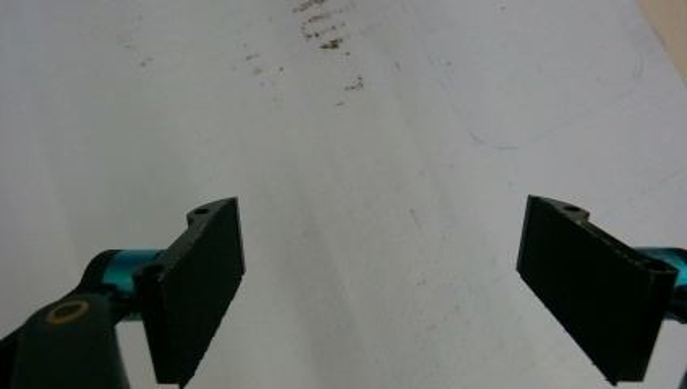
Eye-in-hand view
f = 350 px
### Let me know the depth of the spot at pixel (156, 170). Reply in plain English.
From the viewpoint of this photo, the spot at pixel (156, 170) is 20.6 centimetres away.

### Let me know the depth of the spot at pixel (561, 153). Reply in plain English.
From the viewpoint of this photo, the spot at pixel (561, 153) is 25.7 centimetres away.

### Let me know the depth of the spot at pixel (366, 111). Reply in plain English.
From the viewpoint of this photo, the spot at pixel (366, 111) is 23.6 centimetres away.

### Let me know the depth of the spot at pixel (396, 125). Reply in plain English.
From the viewpoint of this photo, the spot at pixel (396, 125) is 23.8 centimetres away.

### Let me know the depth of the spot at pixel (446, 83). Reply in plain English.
From the viewpoint of this photo, the spot at pixel (446, 83) is 25.1 centimetres away.

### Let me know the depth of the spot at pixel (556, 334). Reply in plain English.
From the viewpoint of this photo, the spot at pixel (556, 334) is 22.9 centimetres away.

